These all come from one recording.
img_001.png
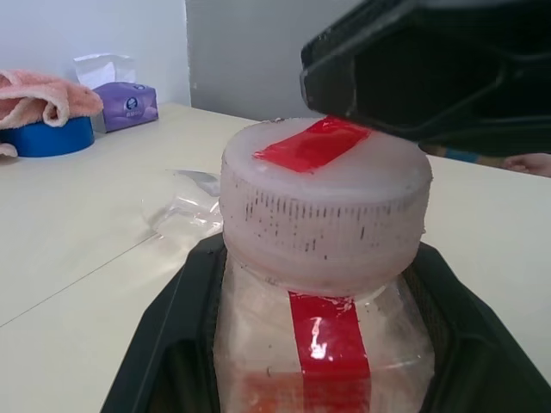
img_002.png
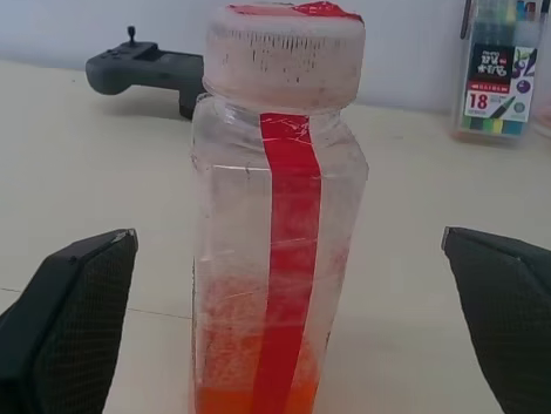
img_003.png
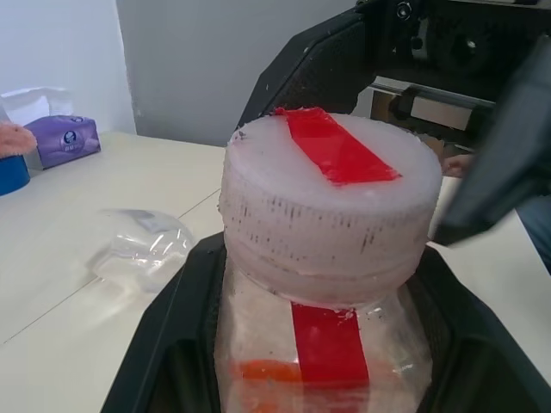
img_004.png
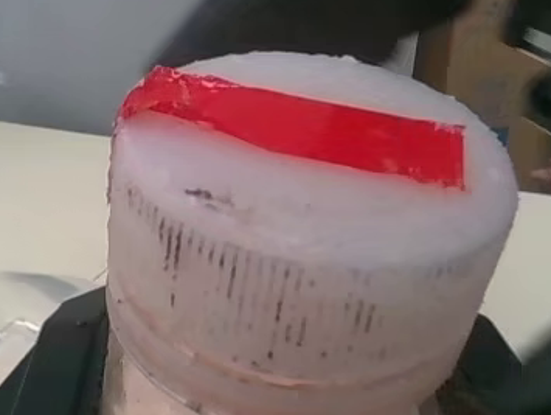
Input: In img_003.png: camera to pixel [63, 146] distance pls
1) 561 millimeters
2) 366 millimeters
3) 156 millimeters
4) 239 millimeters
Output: 1) 561 millimeters
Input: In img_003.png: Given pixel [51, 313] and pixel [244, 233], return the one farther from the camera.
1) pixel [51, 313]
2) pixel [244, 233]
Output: 1) pixel [51, 313]
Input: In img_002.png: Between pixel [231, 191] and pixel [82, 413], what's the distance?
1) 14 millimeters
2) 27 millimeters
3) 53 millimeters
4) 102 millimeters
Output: 3) 53 millimeters
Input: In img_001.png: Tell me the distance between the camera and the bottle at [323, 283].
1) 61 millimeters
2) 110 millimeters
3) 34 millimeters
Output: 1) 61 millimeters
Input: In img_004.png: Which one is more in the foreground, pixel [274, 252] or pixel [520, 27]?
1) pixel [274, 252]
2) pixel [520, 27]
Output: 1) pixel [274, 252]
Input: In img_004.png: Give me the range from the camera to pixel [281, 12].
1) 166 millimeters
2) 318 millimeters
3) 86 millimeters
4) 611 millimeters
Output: 3) 86 millimeters
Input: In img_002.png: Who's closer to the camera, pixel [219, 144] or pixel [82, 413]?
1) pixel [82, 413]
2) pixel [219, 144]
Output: 1) pixel [82, 413]
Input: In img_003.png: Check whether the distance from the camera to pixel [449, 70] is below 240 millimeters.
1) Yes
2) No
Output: 1) Yes
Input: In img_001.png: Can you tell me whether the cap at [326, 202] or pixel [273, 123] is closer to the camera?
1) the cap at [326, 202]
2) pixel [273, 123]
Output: 1) the cap at [326, 202]
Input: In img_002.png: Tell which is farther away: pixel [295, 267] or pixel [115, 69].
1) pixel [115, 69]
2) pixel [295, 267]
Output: 1) pixel [115, 69]
